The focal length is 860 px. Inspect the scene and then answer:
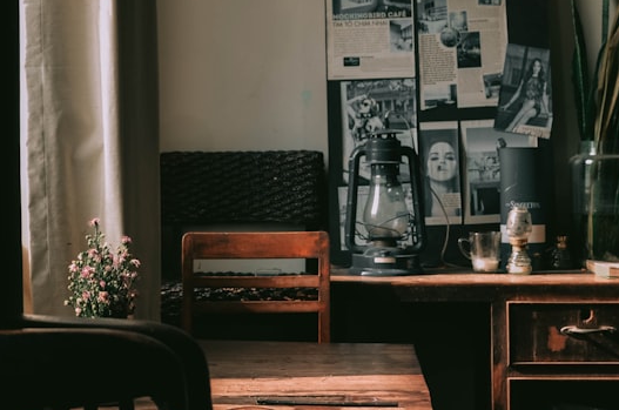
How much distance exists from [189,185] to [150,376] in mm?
2310

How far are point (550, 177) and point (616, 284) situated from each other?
0.52 meters

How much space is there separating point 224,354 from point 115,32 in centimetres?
79

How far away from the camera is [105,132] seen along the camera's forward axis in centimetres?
189

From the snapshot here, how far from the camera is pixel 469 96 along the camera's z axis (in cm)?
285

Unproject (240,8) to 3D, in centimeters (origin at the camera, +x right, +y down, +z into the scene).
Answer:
(-24, -67, 291)

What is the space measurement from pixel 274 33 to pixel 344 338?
1049mm

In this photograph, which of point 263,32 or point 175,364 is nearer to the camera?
point 175,364

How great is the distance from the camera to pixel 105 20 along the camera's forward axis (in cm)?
194

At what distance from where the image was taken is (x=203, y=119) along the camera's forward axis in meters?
2.93

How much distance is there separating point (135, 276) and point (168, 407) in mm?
1239

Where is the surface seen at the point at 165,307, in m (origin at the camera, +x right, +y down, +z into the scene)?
(-0.43, 0.30, 2.54)

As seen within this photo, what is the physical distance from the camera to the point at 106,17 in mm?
1942

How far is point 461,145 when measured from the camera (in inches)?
113

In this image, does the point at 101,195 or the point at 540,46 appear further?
the point at 540,46

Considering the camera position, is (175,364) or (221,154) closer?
(175,364)

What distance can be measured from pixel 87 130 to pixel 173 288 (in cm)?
86

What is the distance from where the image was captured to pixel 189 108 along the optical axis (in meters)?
2.93

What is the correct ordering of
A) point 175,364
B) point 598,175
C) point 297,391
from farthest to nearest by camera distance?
point 598,175, point 297,391, point 175,364

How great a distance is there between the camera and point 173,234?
2.86m

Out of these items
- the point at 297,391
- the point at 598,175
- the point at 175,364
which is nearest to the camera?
the point at 175,364

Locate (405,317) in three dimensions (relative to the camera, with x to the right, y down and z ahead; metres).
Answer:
(0.32, 0.38, 2.93)

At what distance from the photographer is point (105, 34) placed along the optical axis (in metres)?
1.94
